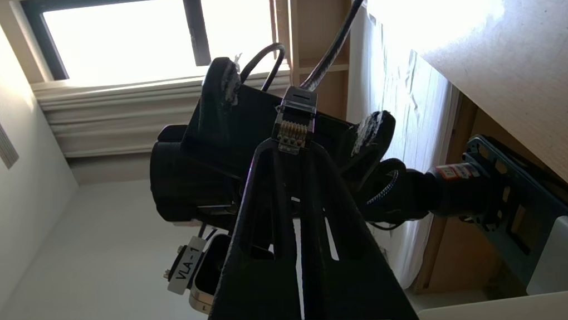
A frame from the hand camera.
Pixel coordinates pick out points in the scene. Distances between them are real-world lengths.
the spot at pixel (149,28) to the spot at pixel (415,138) straight line	1.93 metres.
the spot at pixel (6,257) ↔ the spot at pixel (142,200) distance	0.89 metres.
estimated depth of the spot at pixel (149,28)	2.45 metres.
depth excess of the spot at pixel (142,200) over the spot at pixel (6,257)	0.64 metres.
